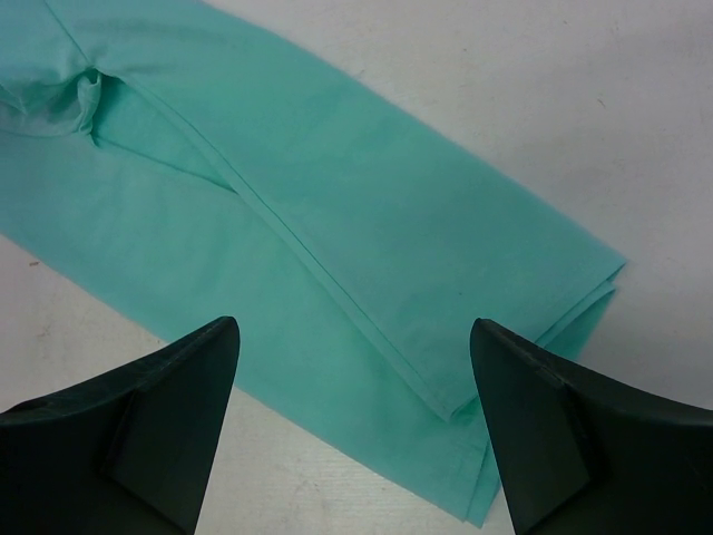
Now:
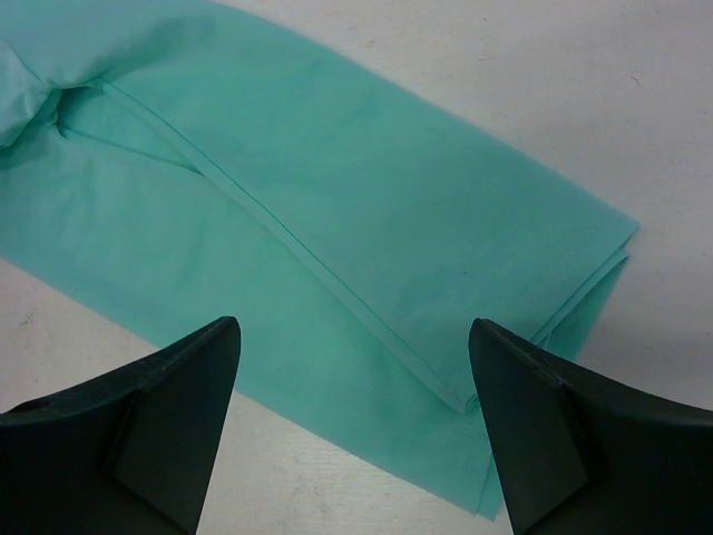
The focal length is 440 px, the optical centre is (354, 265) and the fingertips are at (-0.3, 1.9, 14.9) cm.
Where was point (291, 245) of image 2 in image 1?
[303, 257]
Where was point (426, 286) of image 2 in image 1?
[422, 303]
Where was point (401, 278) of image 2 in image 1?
[400, 294]
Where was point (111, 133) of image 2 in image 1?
[143, 145]
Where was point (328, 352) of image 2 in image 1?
[331, 360]
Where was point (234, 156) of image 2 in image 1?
[255, 169]
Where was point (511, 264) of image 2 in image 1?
[501, 285]
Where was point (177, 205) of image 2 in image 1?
[201, 214]
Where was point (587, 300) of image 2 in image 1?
[573, 322]
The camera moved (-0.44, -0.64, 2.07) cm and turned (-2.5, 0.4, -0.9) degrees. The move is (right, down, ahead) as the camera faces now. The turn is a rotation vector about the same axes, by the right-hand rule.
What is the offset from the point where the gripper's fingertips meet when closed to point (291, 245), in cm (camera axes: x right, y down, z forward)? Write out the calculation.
In image 1: (303, 257)
Lens distortion: small
With the camera's turn undone = (303, 257) rotated by (2.5, -0.4, 0.9) degrees = (300, 237)
Shift in x = 300 - 291 = 9 px, too small to triangulate
Depth by eye: about 27.2 cm
Right of the camera = (x - centre x) * depth / focal length = (291 - 354) * 27.2 / 440 = -3.9 cm
Down from the camera = (y - centre y) * depth / focal length = (245 - 265) * 27.2 / 440 = -1.2 cm
Offset = (right, down, depth) - fingertips = (-3.9, -1.2, 27.2) - (-0.3, 1.9, 14.9) = (-3.6, -3.1, 12.3) cm
Between the fingers? no
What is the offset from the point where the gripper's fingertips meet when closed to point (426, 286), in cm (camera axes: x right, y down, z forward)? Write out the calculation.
In image 1: (422, 303)
Lens distortion: too large to triangulate
Depth by eye: about 24.9 cm
Right of the camera = (x - centre x) * depth / focal length = (426 - 354) * 24.9 / 440 = 4.1 cm
Down from the camera = (y - centre y) * depth / focal length = (286 - 265) * 24.9 / 440 = 1.2 cm
Offset = (right, down, depth) - fingertips = (4.1, 1.2, 24.9) - (-0.3, 1.9, 14.9) = (4.4, -0.7, 10.0) cm
Between the fingers? no
